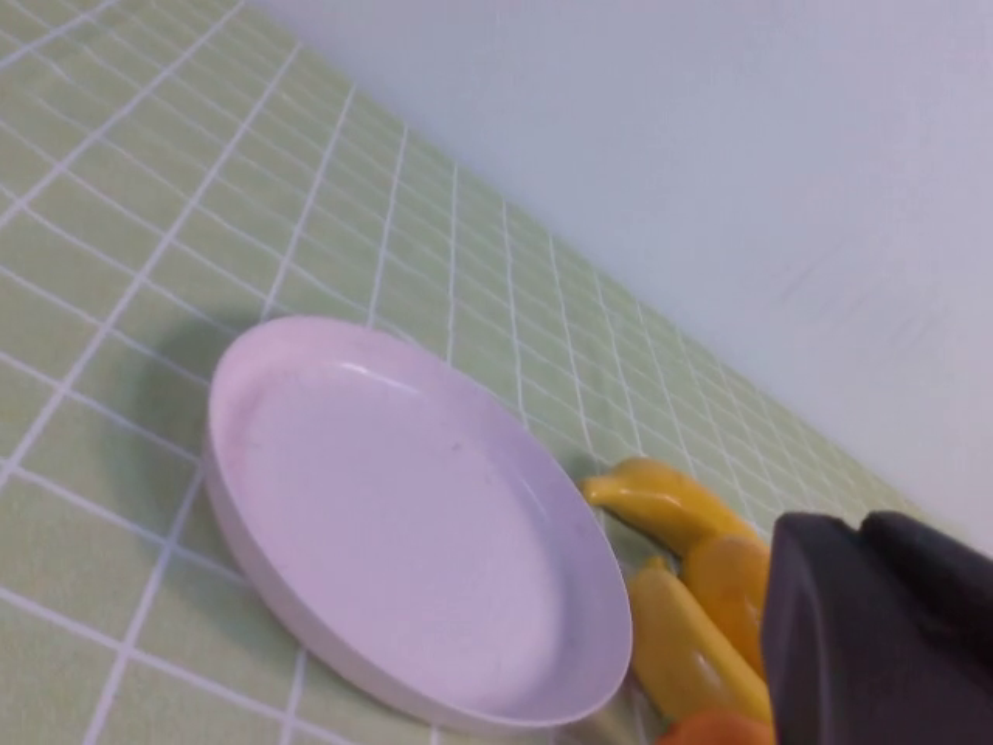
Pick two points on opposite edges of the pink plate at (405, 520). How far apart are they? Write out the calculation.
Actual span ≈ 17.3 cm
Opposite edges: (226, 349), (590, 713)
Span in pixels = √((590 − 226)² + (713 − 349)²) = 515 px
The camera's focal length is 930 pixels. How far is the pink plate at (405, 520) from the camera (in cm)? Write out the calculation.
Distance from the camera = focal length × actual span ÷ span in pixels = 930 × 17.3 ÷ 515 = 31.2 cm
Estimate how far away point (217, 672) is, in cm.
24.9
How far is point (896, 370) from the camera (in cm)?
85.0
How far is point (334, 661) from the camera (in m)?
0.266
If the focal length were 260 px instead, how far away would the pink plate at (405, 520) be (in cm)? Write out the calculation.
Distance from the camera = focal length × actual span ÷ span in pixels = 260 × 17.3 ÷ 515 = 8.7 cm
